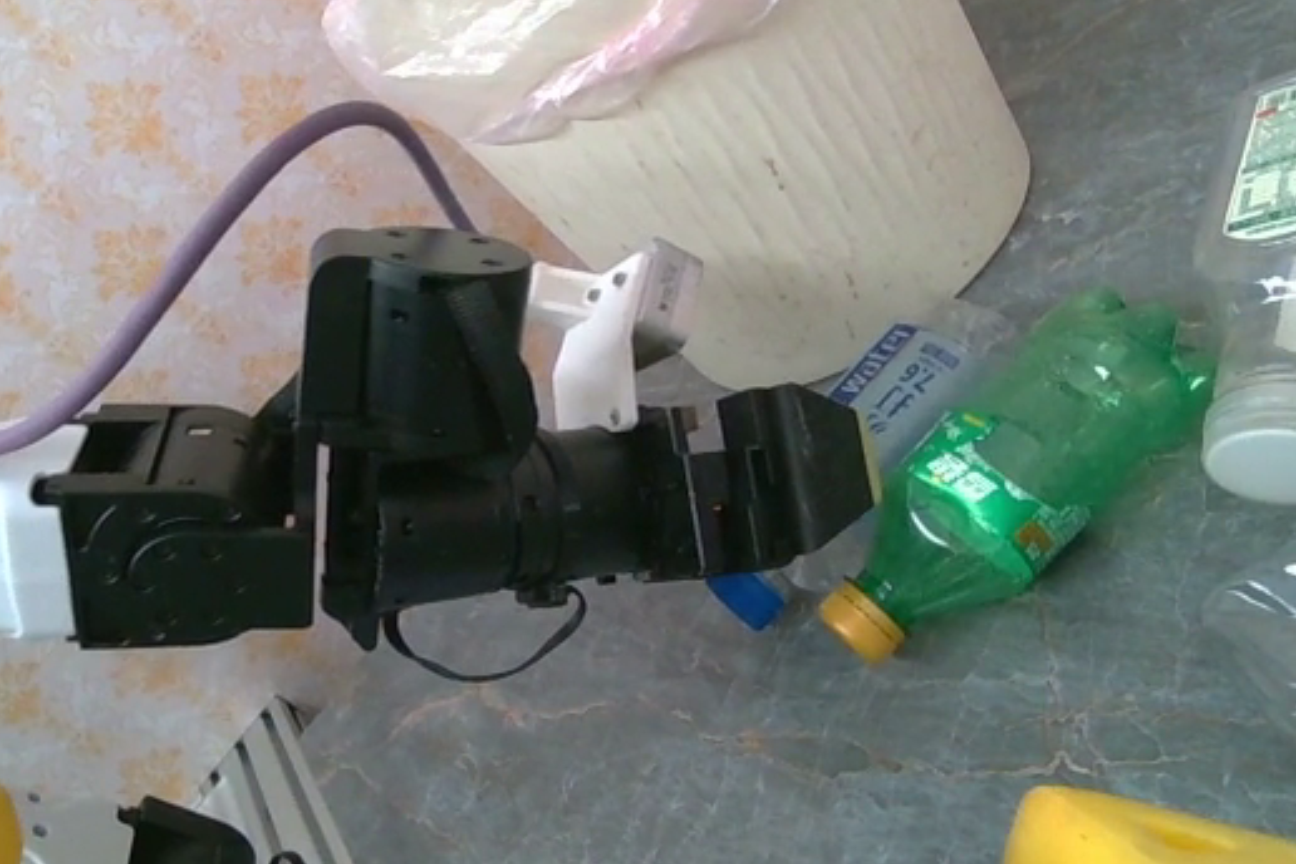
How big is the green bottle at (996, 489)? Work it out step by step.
Real size ~ 16.1 cm
Opposite edges: (839, 637), (1176, 320)
Size in the image = sqrt((1176 - 839)**2 + (637 - 320)**2) = 463 px
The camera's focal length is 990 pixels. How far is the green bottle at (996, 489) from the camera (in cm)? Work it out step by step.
Distance = focal length * real size / size in the image = 990 * 16.1 / 463 = 34.4 cm
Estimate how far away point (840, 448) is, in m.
0.346
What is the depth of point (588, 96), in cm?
41.7
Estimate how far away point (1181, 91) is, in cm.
47.2
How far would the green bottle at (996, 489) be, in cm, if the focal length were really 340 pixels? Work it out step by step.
Distance = focal length * real size / size in the image = 340 * 16.1 / 463 = 11.8 cm
